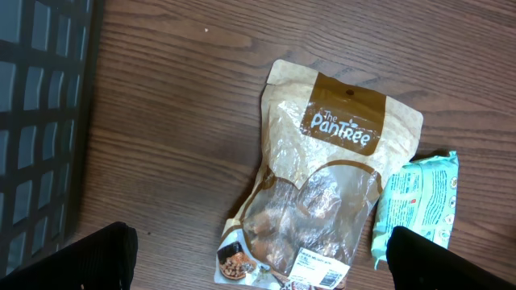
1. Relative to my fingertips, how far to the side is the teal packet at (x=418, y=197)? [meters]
right: 0.156 meters
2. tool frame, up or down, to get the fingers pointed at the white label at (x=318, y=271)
down
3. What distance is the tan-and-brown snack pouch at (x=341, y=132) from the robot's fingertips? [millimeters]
about 162 millimeters
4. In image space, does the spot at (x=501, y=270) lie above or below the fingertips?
below
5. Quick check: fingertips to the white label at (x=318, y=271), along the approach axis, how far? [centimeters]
about 10.0 centimeters
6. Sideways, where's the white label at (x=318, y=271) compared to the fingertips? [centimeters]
right: 5.7 centimeters
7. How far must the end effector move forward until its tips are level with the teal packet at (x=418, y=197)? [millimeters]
about 135 millimeters
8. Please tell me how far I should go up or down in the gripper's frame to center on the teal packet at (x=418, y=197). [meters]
down: 0.085 meters
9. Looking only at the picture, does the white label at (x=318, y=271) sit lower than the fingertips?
yes
